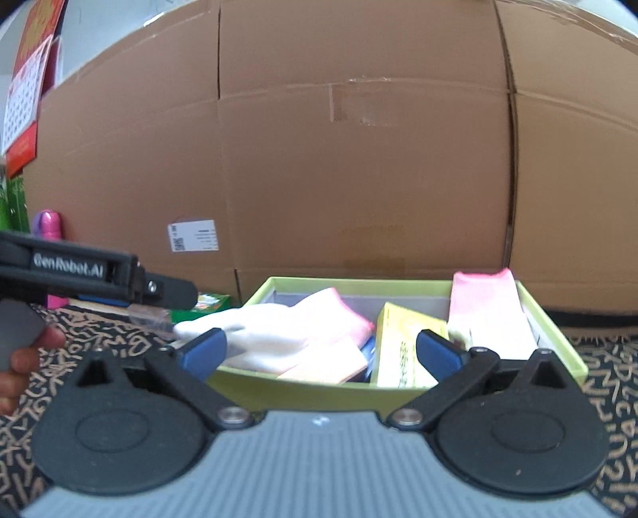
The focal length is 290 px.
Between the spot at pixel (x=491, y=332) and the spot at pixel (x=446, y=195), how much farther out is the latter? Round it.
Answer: 0.07m.
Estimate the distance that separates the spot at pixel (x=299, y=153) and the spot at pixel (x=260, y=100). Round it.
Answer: 0.08m.
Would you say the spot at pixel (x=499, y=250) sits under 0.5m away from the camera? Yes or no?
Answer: Yes.
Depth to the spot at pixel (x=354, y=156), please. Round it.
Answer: 0.30m.
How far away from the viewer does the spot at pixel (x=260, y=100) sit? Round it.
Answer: 0.30m.
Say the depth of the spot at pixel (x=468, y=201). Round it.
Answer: 0.29m.
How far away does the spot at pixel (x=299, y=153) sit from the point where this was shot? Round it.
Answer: 0.31m.
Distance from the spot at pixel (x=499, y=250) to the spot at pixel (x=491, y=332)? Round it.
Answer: 0.12m.
